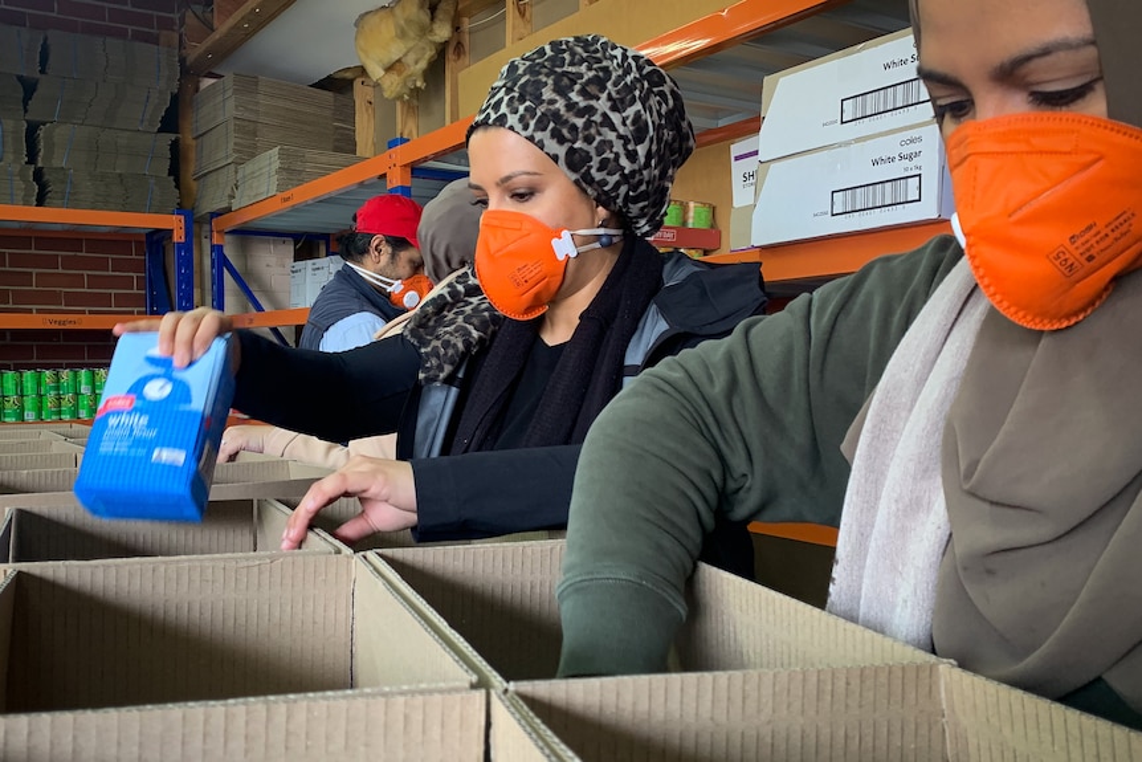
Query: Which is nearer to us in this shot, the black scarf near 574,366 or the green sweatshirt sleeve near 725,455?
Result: green sweatshirt sleeve
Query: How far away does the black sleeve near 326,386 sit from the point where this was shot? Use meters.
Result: 1.86
